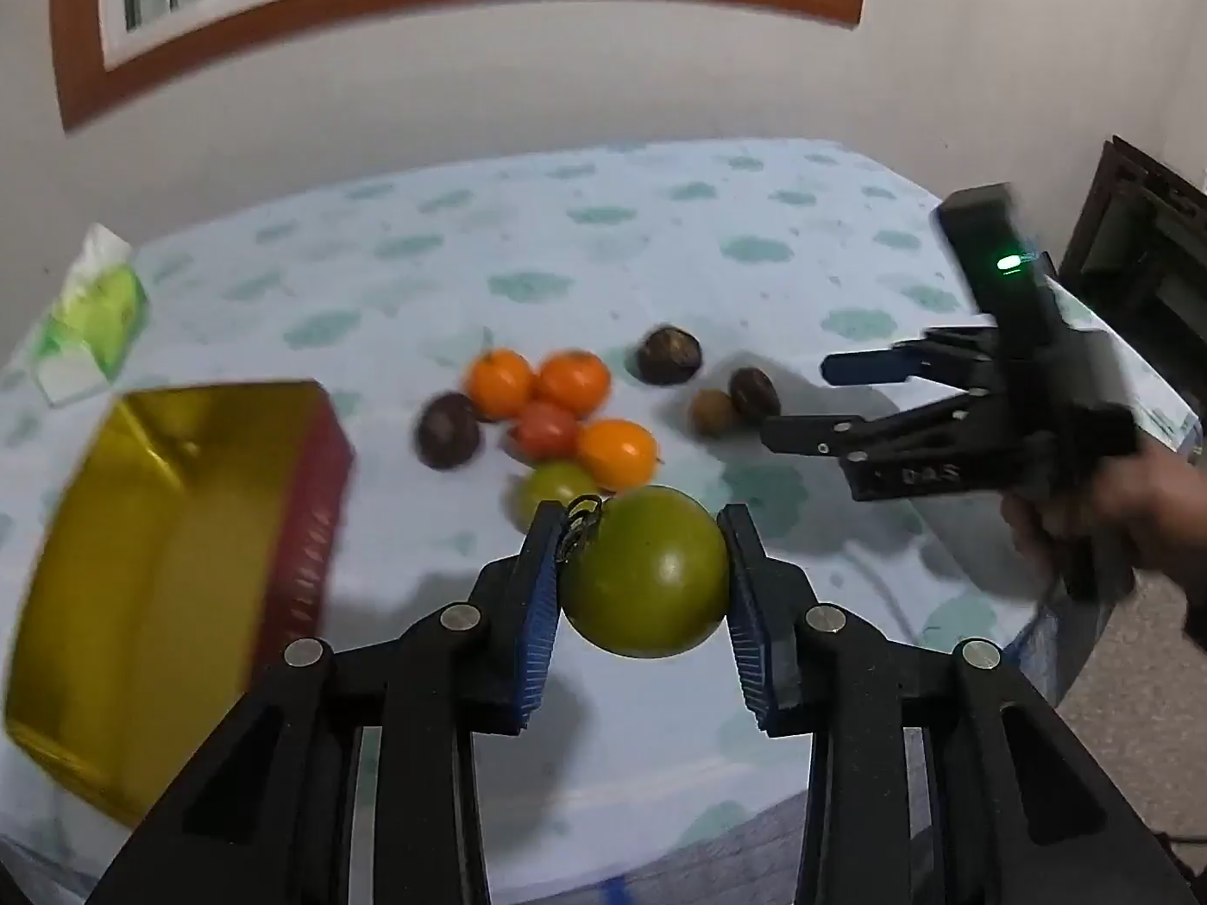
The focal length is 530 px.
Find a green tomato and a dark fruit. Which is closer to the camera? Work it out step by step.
Green tomato: at (644, 591), depth ≈ 9.4 cm
Dark fruit: at (448, 427), depth ≈ 25.5 cm
Comparison: 9.4 < 25.5
Answer: green tomato
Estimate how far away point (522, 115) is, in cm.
77.6
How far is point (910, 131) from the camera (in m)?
1.029
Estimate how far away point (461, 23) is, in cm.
65.0
